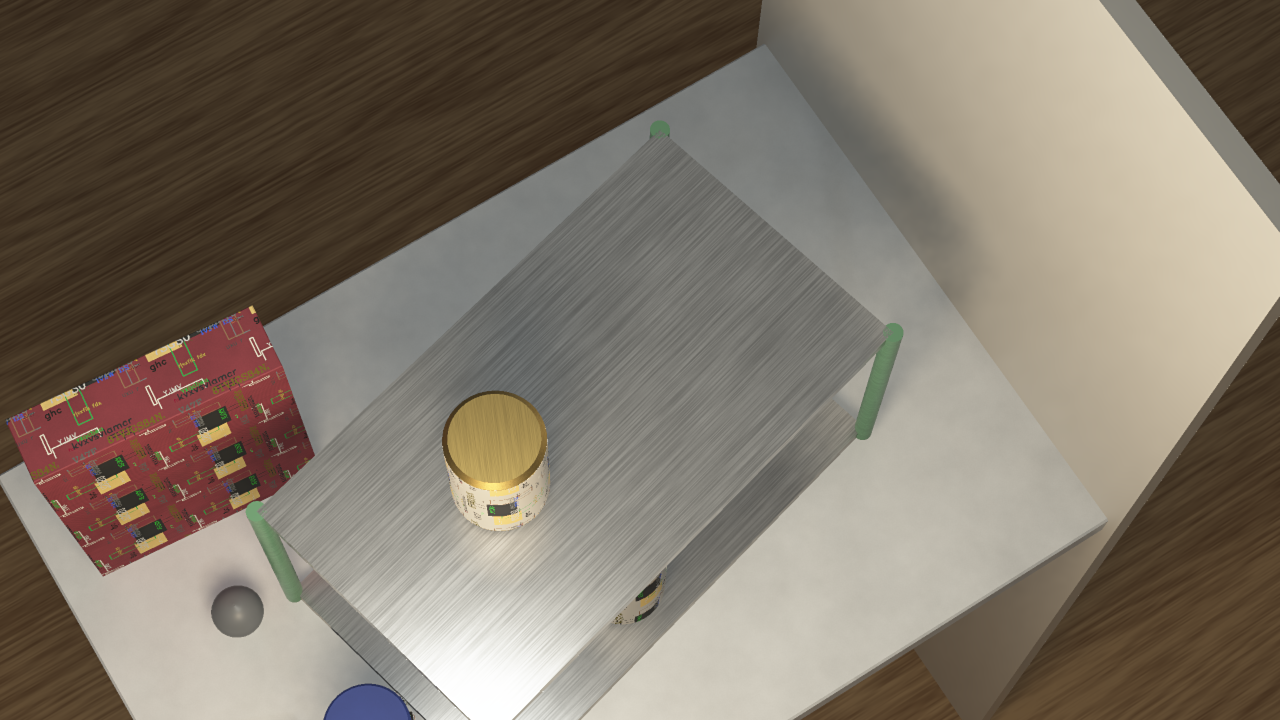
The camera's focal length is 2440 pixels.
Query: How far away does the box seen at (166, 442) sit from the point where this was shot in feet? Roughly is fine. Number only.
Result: 6
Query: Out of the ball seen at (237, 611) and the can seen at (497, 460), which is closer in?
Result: can
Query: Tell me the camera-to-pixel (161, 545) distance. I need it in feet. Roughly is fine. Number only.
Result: 7
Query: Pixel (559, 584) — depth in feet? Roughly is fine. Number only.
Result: 6
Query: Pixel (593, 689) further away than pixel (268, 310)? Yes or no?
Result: no
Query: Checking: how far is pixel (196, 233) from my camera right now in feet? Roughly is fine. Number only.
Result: 10
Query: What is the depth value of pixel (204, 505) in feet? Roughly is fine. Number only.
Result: 7
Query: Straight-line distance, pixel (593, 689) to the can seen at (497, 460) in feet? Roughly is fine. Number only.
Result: 1
